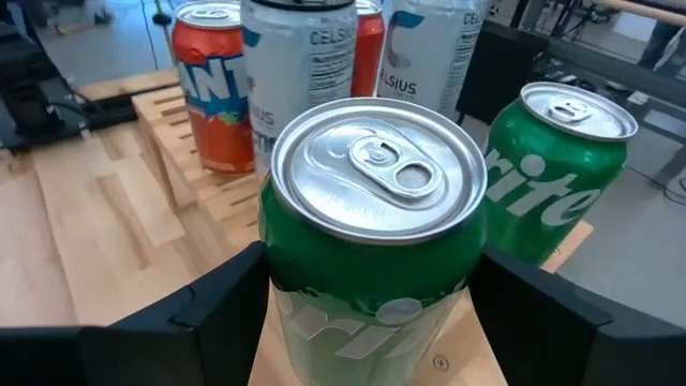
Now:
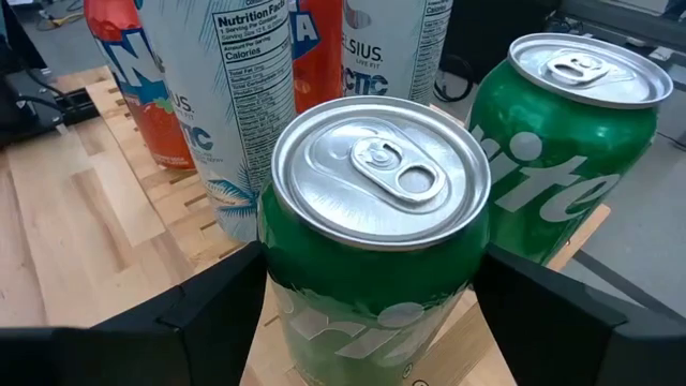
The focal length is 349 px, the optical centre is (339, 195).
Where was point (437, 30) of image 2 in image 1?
[461, 73]
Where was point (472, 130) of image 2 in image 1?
[489, 151]
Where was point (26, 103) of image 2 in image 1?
[54, 109]
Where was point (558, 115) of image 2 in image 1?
[557, 143]
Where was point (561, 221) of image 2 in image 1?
[557, 225]
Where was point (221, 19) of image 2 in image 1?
[314, 58]
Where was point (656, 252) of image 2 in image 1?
[634, 284]
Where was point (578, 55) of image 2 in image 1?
[571, 100]
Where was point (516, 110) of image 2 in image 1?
[525, 138]
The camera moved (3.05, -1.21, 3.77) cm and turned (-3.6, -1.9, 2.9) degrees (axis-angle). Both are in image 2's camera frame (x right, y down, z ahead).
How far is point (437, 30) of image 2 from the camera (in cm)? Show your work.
In image 1: (461, 73)
Lens distortion: small
Corrected for the turn = (461, 73) rotated by (3.6, 1.9, -2.9) degrees = (470, 40)
Parallax in x = 470 - 437 = 33 px
Pixels from centre = 470 - 339 = 131 px
Depth = (focal length × move right - pixels from centre × move ahead) / parallax = (349 × 3.05 - 131 × 3.77) / 33 = (1064.45 - 493.87) / 33 = 570.58 / 33 = 17.3 cm
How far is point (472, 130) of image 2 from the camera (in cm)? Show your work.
In image 1: (489, 151)
Lens distortion: small
Corrected for the turn = (489, 151) rotated by (3.6, 1.9, -2.9) degrees = (502, 120)
Parallax in x = 502 - 472 = 30 px
Pixels from centre = 502 - 339 = 163 px
Depth = (focal length × move right - pixels from centre × move ahead) / parallax = (349 × 3.05 - 163 × 3.77) / 30 = (1064.45 - 614.51) / 30 = 449.94 / 30 = 15.0 cm
